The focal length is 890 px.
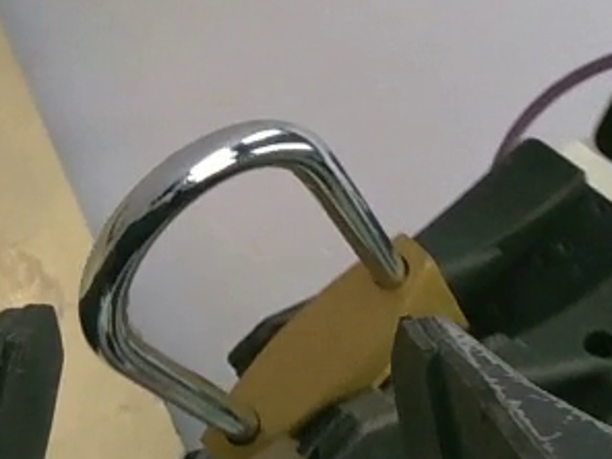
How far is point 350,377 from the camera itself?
0.172m

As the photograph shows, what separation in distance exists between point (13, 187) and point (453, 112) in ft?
1.112

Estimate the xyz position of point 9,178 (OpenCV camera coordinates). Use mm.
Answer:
(-219, -38, 648)

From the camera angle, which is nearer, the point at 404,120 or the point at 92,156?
the point at 404,120

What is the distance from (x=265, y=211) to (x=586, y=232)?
51.9cm

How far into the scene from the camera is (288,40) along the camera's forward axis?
0.702m

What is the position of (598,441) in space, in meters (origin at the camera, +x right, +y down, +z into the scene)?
(0.029, 0.021, 0.091)

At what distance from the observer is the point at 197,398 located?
0.156m

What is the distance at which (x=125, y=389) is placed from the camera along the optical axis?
726mm

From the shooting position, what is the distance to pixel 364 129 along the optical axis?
71.3 cm

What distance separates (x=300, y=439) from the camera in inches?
6.84

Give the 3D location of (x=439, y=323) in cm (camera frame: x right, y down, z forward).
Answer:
(1.9, 1.3, 13.2)

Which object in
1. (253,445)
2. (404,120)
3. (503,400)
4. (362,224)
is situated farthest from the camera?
(404,120)

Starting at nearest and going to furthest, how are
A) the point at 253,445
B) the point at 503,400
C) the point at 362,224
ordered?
the point at 503,400
the point at 362,224
the point at 253,445

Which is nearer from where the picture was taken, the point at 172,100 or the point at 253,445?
the point at 253,445

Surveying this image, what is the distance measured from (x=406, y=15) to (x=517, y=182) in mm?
455

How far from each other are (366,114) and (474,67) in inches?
3.58

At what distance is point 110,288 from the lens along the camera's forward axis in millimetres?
126

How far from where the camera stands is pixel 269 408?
0.567 ft

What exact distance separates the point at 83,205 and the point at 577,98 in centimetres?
42.3

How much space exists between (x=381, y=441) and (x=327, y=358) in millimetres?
19

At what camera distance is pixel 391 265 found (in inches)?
6.60

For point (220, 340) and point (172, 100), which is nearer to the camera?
point (172, 100)
